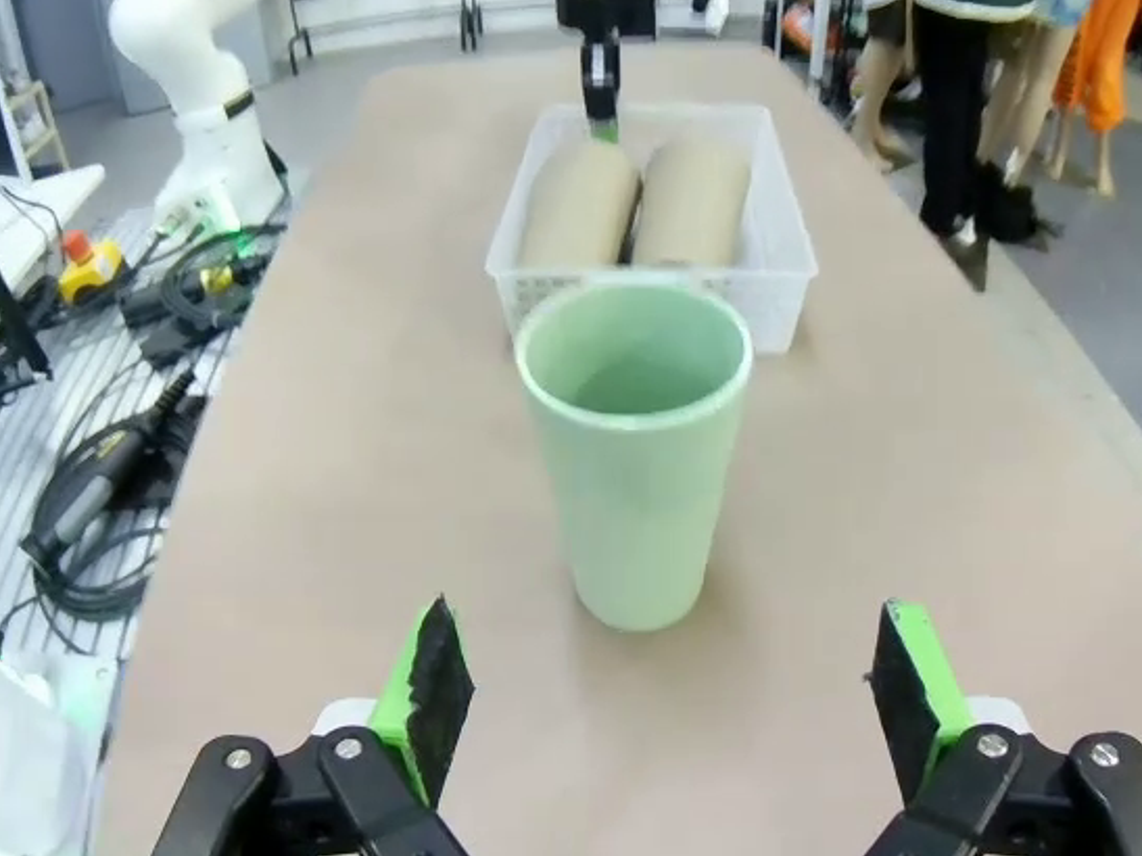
Could you tell me whether the mint green cup at (x=635, y=368) would fit into a gap 100 millimeters wide? (yes/no)
yes
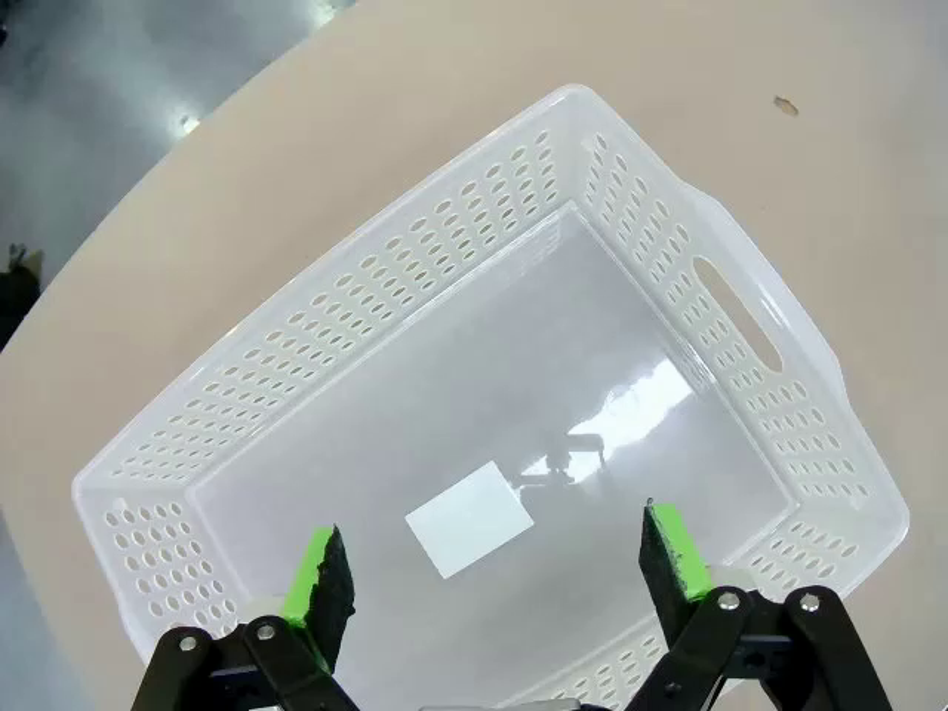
Could you tell me whether the white sticker at (x=476, y=514) would fit into a gap 20 millimeters wide? (yes/no)
no
